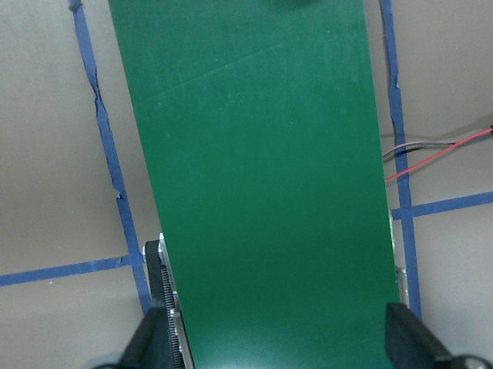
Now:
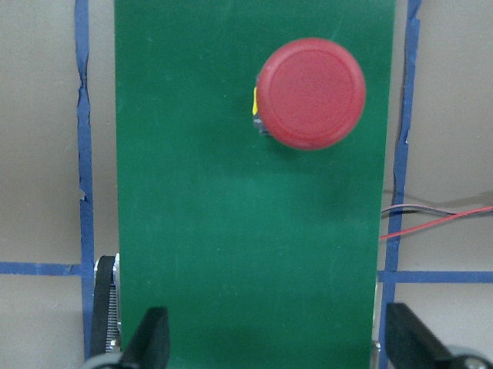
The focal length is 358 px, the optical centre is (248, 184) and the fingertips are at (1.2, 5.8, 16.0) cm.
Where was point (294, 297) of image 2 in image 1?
[319, 242]
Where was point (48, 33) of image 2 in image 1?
[57, 57]
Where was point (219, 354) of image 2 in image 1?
[262, 308]
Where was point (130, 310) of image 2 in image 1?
[182, 280]
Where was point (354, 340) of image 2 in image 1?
[380, 270]
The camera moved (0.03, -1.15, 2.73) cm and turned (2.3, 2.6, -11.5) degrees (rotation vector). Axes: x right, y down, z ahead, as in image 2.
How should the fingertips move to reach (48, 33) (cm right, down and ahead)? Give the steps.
Match in image 1: (57, 57)
Lens distortion: small
Without the rotation = (57, 57) rotated by (-2.3, -2.6, 11.5) degrees = (67, 33)
Shift in x = 67 - 48 = 19 px
Pixels from centre = 67 - 248 = -181 px
Depth = (focal length · move right - pixels from centre · move ahead) / shift = (358 · 0.03 - (-181) · 2.73) / 19 = (10.74 - (-494.13)) / 19 = 504.87 / 19 = 26.6 cm
Right of the camera = (x - centre x) · depth / focal length = (48 - 248) · 26.6 / 358 = -14.9 cm
Down from the camera = (y - centre y) · depth / focal length = (33 - 184) · 26.6 / 358 = -11.2 cm
Offset = (right, down, depth) - fingertips = (-14.9, -11.2, 26.6) - (1.2, 5.8, 16.0) = (-16.1, -17.0, 10.6) cm
Would closing now pinch that exact spot? no
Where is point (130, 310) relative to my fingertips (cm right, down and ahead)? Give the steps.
Match in image 1: (182, 280)
Lens distortion: small
Without the rotation = (182, 280) rotated by (-2.3, -2.6, 11.5) degrees = (145, 279)
Shift in y = 279 - 310 = -31 px
Pixels from centre = 279 - 184 = 95 px
Depth = (focal length · move down - pixels from centre · move ahead) / shift = (358 · (-1.15) - 95 · 2.73) / (-31) = (-411.7 - 259.35) / (-31) = -671.05 / (-31) = 21.6 cm
Right of the camera = (x - centre x) · depth / focal length = (130 - 248) · 21.6 / 358 = -7.1 cm
Down from the camera = (y - centre y) · depth / focal length = (310 - 184) · 21.6 / 358 = 7.6 cm
Offset = (right, down, depth) - fingertips = (-7.1, 7.6, 21.6) - (1.2, 5.8, 16.0) = (-8.3, 1.8, 5.6) cm
Would closing now pinch that exact spot? no
